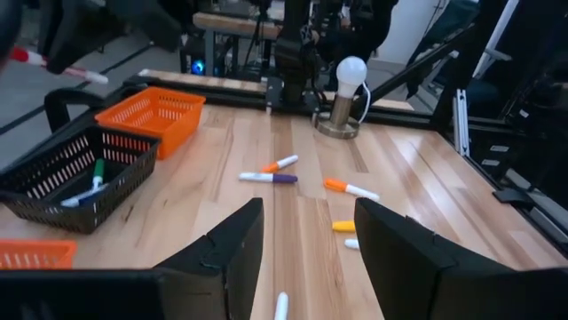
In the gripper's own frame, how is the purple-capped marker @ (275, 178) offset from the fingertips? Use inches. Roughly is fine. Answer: 1 inch left / 5 inches down / 12 inches forward.
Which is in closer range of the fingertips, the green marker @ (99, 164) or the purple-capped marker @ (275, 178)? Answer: The purple-capped marker.
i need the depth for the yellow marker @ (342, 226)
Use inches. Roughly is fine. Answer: 15 inches.
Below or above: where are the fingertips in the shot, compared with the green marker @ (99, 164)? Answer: In the shot, the fingertips are below the green marker @ (99, 164).
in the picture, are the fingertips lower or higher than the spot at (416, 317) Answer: The fingertips are higher in the picture.
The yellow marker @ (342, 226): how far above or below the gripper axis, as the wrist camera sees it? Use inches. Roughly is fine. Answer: 6 inches down.
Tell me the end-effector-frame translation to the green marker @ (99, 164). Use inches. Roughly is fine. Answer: In the end effector's frame, the offset from the fingertips to the green marker @ (99, 164) is 11 inches left, 3 inches down and 11 inches forward.
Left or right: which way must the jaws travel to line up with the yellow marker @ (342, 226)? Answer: Right.
